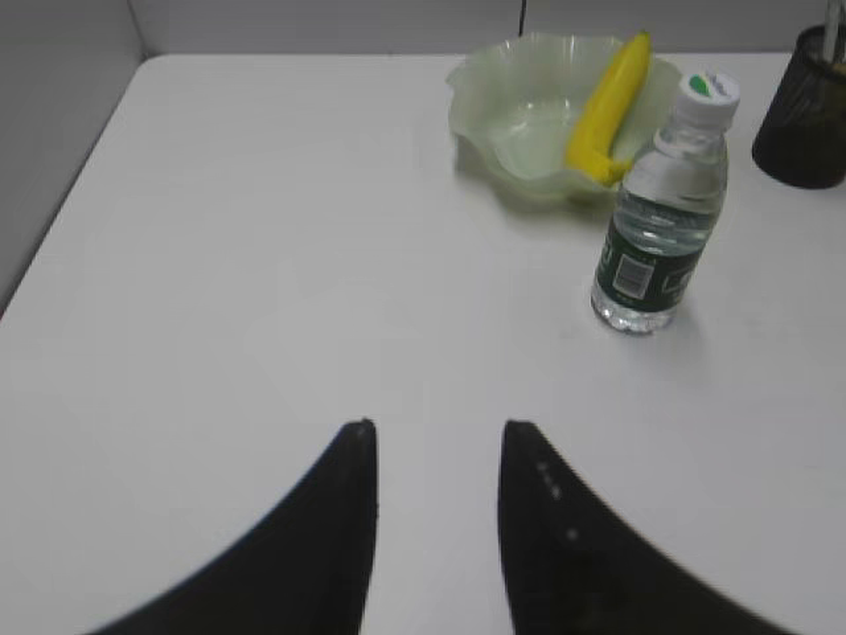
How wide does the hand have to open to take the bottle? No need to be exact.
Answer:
0.06 metres
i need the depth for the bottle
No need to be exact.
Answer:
0.38 metres
